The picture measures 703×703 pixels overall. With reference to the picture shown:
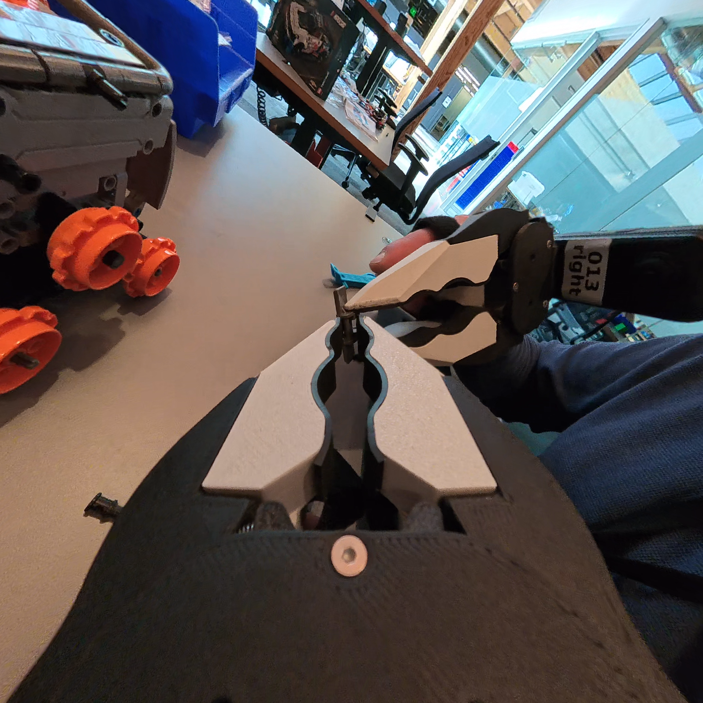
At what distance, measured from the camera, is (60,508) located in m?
0.12

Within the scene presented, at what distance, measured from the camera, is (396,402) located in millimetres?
85

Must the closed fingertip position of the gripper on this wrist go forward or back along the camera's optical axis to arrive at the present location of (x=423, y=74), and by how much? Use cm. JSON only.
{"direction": "forward", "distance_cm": 396.5}

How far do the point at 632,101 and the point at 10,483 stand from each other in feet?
16.92

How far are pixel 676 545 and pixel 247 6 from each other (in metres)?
0.68

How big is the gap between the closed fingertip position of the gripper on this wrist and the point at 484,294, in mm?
104

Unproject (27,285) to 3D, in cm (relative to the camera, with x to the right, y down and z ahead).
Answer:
(-13.7, -2.8, 12.4)

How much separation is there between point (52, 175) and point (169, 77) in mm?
63

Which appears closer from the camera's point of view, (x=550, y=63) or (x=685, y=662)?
(x=685, y=662)

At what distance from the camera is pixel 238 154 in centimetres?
35.4

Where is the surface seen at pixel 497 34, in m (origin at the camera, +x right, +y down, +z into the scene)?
(2.317, -5.038, 4.695)

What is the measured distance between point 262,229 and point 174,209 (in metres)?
0.08

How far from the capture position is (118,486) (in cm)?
12.9

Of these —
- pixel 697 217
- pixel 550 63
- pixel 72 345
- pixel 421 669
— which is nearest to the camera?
pixel 421 669

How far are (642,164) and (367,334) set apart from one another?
476.4 cm

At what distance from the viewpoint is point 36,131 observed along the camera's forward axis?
89 mm

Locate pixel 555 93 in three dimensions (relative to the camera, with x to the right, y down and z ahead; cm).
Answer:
(255.8, -322.2, 368.9)

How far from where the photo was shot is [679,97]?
9.634 feet

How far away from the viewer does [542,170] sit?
371.7 cm

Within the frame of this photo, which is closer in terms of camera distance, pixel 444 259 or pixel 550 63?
pixel 444 259

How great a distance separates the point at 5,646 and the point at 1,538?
0.03 meters

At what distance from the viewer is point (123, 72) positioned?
10.5 centimetres

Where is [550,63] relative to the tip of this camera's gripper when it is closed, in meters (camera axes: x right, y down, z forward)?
(2.726, -3.924, 3.889)

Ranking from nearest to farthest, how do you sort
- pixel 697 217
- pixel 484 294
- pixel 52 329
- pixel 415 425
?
1. pixel 415 425
2. pixel 52 329
3. pixel 484 294
4. pixel 697 217

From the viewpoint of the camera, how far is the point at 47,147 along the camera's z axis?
0.10 m

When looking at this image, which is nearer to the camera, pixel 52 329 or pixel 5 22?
pixel 5 22

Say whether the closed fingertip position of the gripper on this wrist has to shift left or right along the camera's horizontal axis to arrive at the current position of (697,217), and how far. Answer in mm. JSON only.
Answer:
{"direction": "right", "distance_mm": 3434}
